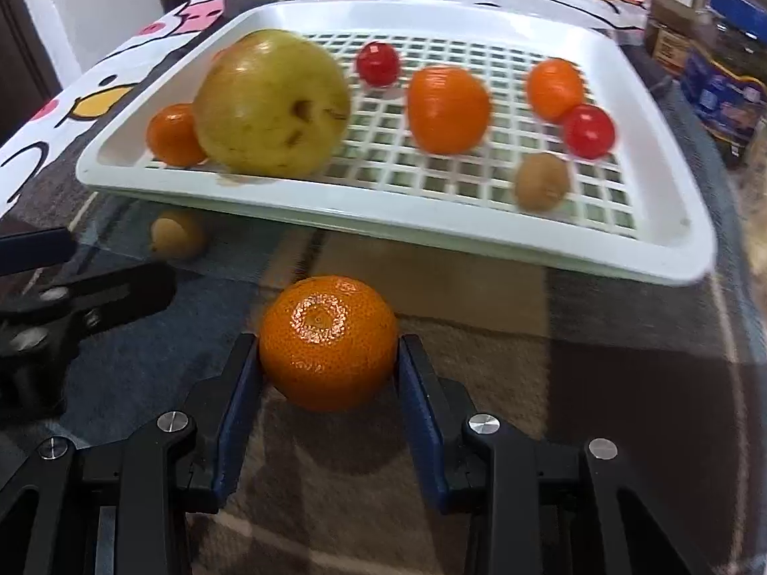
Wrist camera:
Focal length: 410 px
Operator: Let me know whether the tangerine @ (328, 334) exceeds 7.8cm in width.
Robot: Nope
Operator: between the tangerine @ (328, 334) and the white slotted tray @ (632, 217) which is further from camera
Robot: The white slotted tray
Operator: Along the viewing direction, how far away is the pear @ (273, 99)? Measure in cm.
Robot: 14.9cm
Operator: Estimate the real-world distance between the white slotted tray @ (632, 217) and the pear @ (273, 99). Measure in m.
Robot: 0.171m
